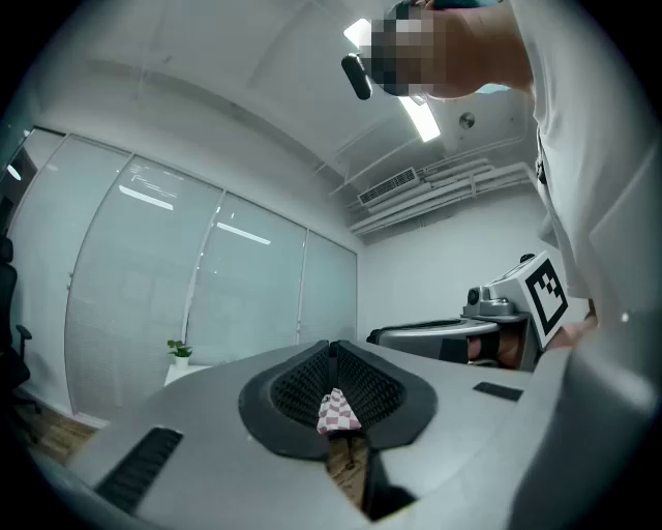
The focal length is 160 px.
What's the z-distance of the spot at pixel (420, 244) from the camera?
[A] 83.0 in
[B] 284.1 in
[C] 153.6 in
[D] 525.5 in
[A] 83.0 in
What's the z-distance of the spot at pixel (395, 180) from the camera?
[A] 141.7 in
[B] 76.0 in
[B] 76.0 in
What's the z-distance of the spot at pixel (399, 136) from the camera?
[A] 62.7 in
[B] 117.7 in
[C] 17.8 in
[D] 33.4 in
[A] 62.7 in
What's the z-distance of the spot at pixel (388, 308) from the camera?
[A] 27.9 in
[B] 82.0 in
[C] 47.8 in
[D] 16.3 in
[B] 82.0 in
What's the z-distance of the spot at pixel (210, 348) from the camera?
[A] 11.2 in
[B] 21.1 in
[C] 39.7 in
[C] 39.7 in
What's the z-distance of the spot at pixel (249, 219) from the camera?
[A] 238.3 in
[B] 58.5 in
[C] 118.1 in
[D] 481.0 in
[B] 58.5 in
